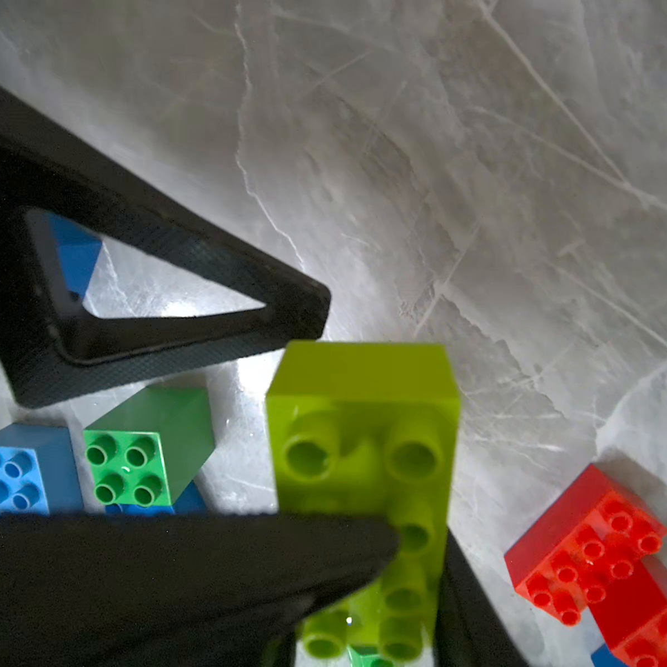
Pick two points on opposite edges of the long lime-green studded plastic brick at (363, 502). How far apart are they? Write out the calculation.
Actual size ~ 3.1 cm
Edges: (278, 500), (448, 504)
Size in pixels = sqrt((448 - 278)**2 + (504 - 500)**2) = 170 px
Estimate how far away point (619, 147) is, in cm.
14.1
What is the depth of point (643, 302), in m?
0.154
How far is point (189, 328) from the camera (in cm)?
9.7
